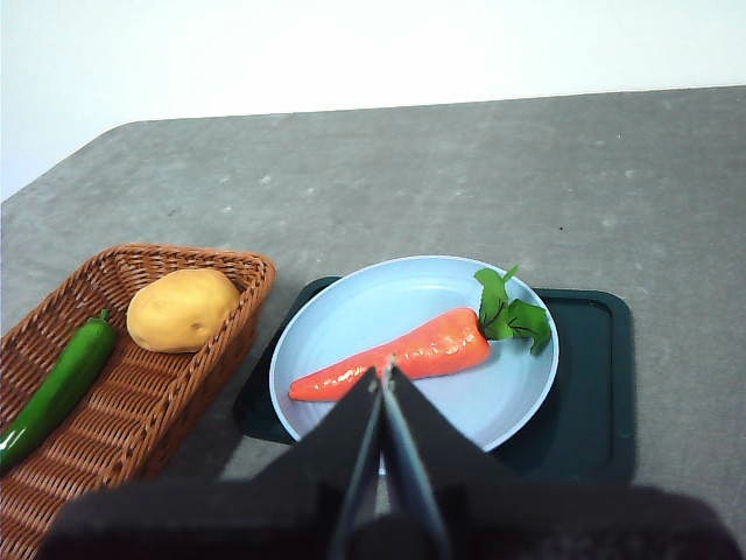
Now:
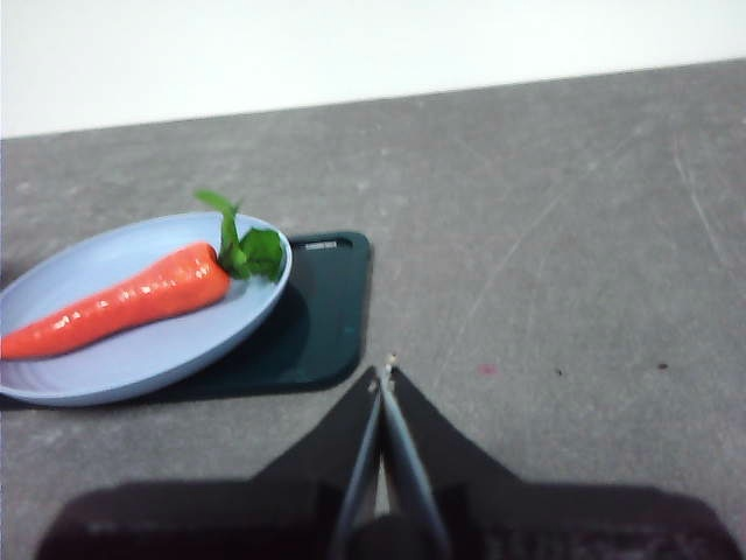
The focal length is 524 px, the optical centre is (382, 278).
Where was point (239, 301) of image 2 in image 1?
[496, 368]
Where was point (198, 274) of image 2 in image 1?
[464, 343]
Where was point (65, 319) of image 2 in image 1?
[348, 373]
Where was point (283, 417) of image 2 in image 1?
hidden
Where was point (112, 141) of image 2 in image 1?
[335, 131]
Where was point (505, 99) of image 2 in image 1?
out of view
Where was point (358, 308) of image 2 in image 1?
[628, 403]
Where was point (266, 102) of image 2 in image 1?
[485, 92]
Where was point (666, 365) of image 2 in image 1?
out of view
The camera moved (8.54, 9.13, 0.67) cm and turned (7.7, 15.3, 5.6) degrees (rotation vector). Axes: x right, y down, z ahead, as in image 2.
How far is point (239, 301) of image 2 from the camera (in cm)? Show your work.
Match in image 1: (496, 368)
Lens distortion: small
Corrected for the turn = (496, 368) rotated by (-7.7, -15.3, -5.6) degrees = (367, 435)
Shift in y = 435 - 301 = 134 px
Pixels from centre = 435 - 278 = 157 px
Depth = (focal length · move down - pixels from centre · move ahead) / shift = (524 · 9.13 - 157 · 0.67) / 134 = (4784.12 - 105.19) / 134 = 4678.93 / 134 = 34.9 cm
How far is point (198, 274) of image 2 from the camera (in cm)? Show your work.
Match in image 1: (464, 343)
Lens distortion: small
Corrected for the turn = (464, 343) rotated by (-7.7, -15.3, -5.6) degrees = (333, 414)
Shift in y = 414 - 274 = 140 px
Pixels from centre = 414 - 278 = 136 px
Depth = (focal length · move down - pixels from centre · move ahead) / shift = (524 · 9.13 - 136 · 0.67) / 140 = (4784.12 - 91.12) / 140 = 4693 / 140 = 33.5 cm
